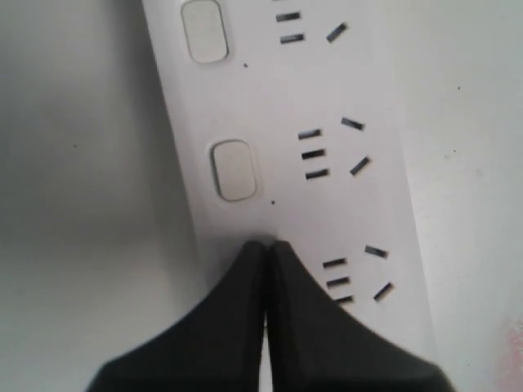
[INFO] the switches distance along gripper axis (mm): 8
[INFO] claw alignment to the switches (mm; count left and up as positive): 9, 35
